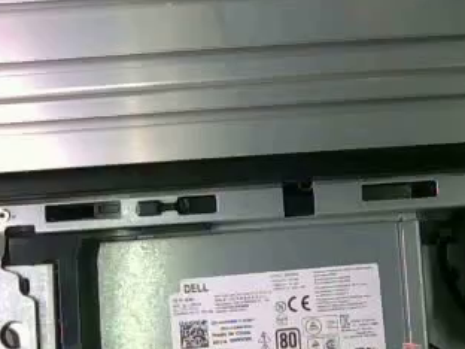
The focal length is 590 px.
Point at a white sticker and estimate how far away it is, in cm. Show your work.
Location: (288, 328)
Opposite edges: (171, 339), (382, 321)
Size in pixels = √((382 - 171)² + (339 - 321)²) = 212 px
True size ≈ 7.7 cm
Distance from the camera = focal length × true size / size in pixels = 590 × 7.7 / 212 = 21.4 cm
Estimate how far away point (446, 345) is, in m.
0.36
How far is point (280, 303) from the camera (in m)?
0.22
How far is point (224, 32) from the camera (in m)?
0.38
